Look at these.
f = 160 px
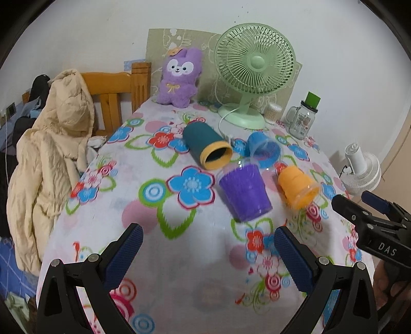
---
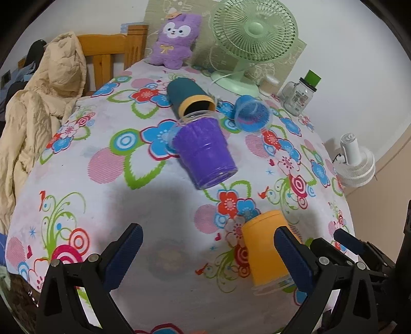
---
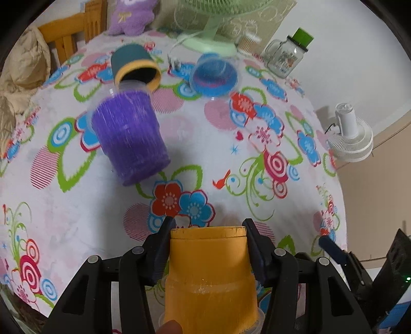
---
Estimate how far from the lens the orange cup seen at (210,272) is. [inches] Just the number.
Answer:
3.0
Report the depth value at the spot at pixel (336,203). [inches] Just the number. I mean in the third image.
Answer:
10.2
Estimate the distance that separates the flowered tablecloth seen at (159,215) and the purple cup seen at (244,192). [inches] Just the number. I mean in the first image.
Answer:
5.0
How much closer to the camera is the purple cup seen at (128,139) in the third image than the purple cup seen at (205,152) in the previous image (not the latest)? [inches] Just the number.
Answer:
2.5
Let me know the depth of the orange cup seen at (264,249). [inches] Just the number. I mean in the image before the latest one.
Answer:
5.5
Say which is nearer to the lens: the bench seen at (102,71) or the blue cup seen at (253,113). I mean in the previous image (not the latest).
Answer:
blue cup
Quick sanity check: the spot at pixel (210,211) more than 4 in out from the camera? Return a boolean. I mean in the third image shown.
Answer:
True
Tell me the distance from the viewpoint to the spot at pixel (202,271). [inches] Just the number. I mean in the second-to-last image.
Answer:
6.1
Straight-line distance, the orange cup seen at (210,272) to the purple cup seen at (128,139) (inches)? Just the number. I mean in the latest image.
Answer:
4.4
